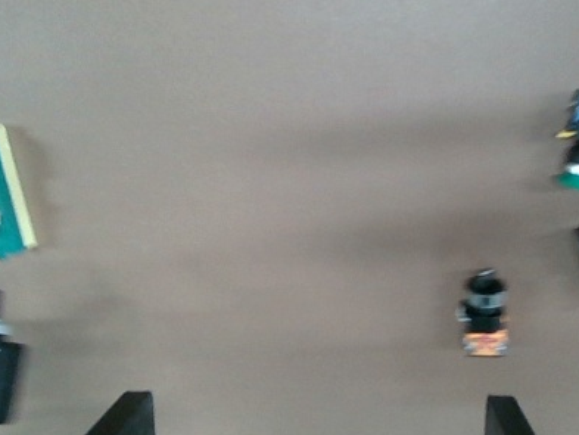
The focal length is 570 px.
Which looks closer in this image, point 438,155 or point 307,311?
point 438,155

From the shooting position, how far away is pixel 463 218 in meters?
0.49

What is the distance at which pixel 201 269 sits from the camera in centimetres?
56.9

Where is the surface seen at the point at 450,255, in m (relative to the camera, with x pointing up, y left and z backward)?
(-0.035, -0.145, -0.505)

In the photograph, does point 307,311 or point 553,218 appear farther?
point 307,311

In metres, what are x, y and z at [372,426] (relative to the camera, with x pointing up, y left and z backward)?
(-0.214, -0.085, -0.581)

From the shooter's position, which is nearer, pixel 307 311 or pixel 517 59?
pixel 517 59

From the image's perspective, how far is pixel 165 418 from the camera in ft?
2.09

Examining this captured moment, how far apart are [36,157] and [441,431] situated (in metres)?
0.48

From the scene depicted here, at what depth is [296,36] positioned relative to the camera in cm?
47.7

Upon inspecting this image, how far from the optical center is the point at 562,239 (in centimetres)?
47.6

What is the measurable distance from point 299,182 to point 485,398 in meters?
0.28

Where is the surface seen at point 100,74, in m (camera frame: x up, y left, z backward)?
(0.128, 0.167, -0.530)

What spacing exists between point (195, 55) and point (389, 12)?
17.1 centimetres

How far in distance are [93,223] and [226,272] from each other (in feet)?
0.45

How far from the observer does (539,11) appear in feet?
1.39

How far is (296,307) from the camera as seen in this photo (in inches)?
21.94

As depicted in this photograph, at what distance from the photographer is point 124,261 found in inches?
23.09

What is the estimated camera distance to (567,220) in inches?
18.48

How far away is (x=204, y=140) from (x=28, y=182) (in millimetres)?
185

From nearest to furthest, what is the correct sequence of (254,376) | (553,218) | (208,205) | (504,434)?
1. (504,434)
2. (553,218)
3. (208,205)
4. (254,376)

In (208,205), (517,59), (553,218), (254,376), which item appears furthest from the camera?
(254,376)

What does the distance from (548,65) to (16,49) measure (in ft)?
1.53
